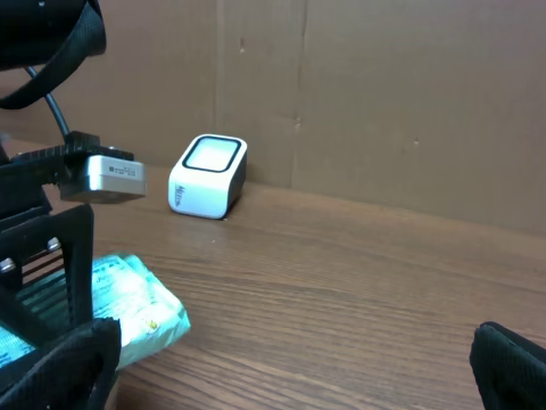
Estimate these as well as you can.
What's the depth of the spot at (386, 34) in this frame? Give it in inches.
20.2

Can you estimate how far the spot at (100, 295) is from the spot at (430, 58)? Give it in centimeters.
50.2

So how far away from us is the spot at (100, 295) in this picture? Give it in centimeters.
22.7

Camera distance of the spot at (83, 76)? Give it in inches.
27.8

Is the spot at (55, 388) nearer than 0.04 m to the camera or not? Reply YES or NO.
NO.

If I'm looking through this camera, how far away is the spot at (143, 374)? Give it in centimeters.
29.9

